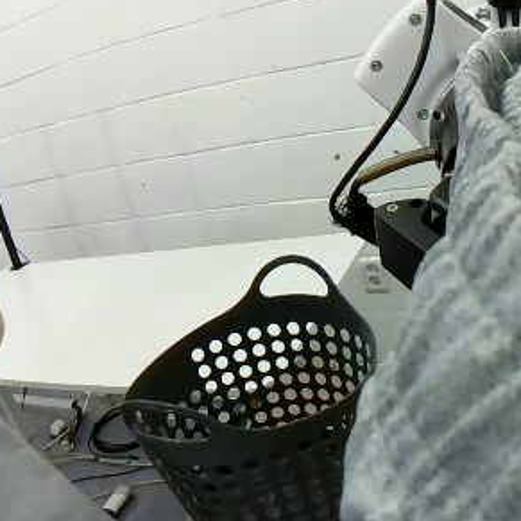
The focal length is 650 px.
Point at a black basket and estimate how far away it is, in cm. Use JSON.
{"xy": [249, 434], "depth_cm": 47.8}
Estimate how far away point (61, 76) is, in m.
2.00
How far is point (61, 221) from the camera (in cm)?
223.7
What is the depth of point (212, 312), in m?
1.18
